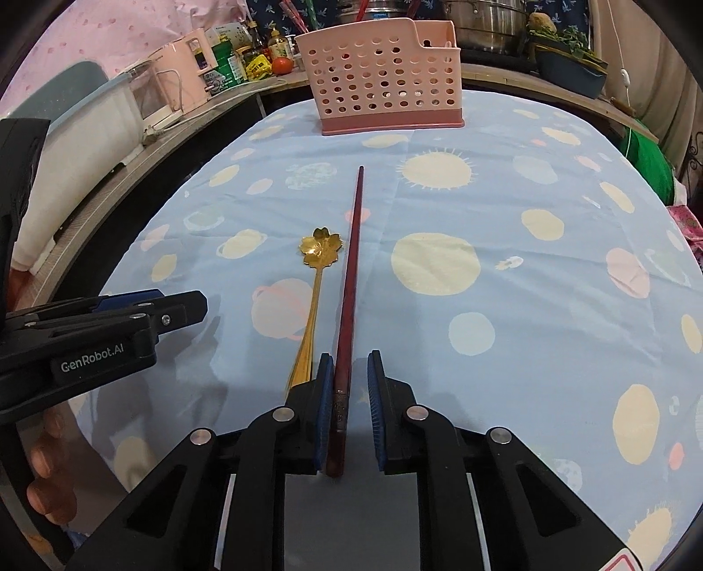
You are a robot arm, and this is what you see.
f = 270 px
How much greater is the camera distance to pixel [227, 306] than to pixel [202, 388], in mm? 33 millimeters
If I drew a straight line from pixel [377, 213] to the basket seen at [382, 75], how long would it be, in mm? 197 millimeters
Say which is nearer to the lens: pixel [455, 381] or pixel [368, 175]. Pixel [455, 381]
